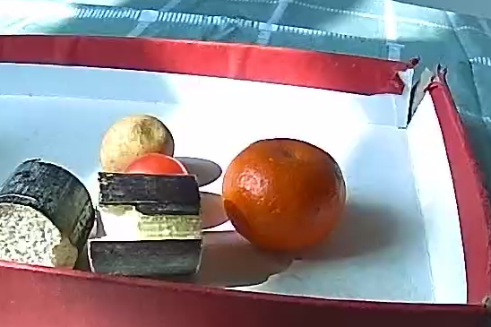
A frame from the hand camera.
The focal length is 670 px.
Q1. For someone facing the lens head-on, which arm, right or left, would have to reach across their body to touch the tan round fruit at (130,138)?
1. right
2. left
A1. 2.

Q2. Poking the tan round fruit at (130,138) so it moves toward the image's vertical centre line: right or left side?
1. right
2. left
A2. 2.

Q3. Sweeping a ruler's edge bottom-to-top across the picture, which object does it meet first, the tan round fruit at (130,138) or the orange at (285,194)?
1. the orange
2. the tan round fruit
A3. 1.

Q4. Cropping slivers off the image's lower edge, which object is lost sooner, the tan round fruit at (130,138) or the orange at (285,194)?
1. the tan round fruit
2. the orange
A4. 2.

